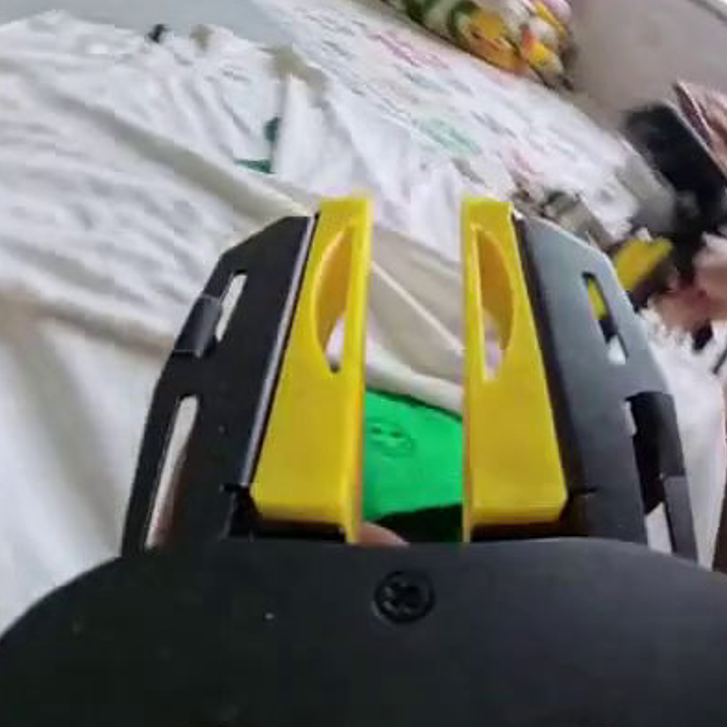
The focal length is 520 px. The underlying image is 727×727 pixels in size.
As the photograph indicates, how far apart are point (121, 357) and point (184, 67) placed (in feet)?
1.709

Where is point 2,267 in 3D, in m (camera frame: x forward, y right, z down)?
(0.344, -0.276, -0.052)

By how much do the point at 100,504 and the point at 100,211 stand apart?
26.1 cm

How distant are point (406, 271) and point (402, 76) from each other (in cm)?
78.8

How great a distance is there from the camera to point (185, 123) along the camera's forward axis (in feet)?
1.833

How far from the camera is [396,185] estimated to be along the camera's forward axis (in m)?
0.669

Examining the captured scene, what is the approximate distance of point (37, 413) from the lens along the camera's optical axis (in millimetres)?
303

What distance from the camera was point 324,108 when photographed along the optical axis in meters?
0.728

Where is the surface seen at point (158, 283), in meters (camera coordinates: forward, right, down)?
(0.401, -0.165, -0.056)

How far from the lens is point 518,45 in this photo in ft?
5.585

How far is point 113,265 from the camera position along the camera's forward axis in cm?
39.1

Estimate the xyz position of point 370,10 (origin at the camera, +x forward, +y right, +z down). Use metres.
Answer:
(1.511, 0.003, -1.210)

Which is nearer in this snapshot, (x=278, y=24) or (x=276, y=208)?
(x=276, y=208)

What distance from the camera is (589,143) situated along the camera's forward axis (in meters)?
1.488

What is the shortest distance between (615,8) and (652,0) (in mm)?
198

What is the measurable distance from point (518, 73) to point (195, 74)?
1.700m

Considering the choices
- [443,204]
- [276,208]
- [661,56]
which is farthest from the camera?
[661,56]

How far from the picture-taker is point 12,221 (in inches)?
14.48

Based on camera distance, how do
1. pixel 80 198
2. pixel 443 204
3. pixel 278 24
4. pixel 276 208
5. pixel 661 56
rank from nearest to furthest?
1. pixel 80 198
2. pixel 276 208
3. pixel 443 204
4. pixel 278 24
5. pixel 661 56

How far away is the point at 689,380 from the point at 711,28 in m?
2.189

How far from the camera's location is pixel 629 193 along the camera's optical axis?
1289 mm

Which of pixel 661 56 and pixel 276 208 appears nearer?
pixel 276 208

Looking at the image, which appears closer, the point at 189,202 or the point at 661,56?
the point at 189,202
